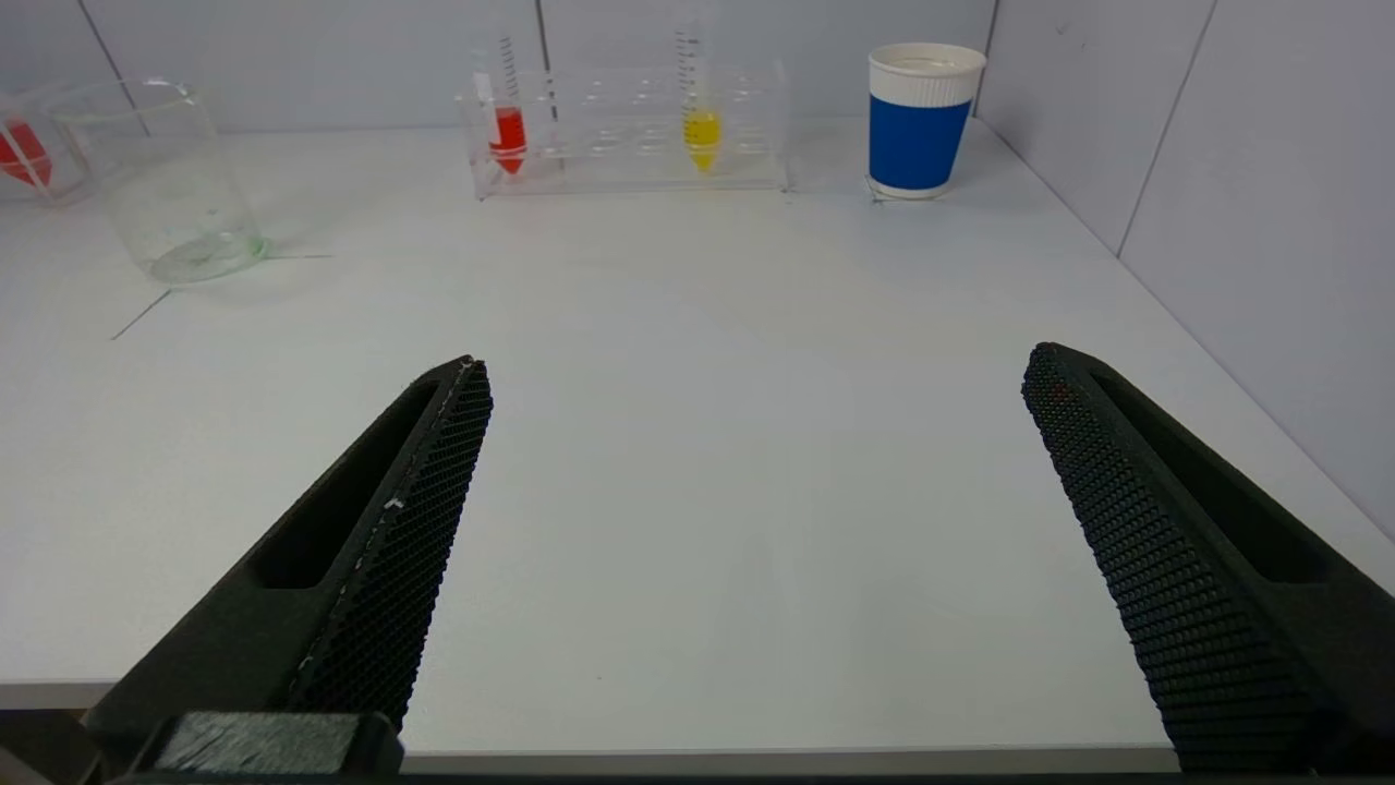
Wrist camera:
Would the blue-and-white paper cup make it through a 4.9 cm-wide passage? Write 1 for yes and 0 for no.
0

Measure the blue-and-white paper cup for me, longest side. In cm, please.
It's 10.8 cm long.

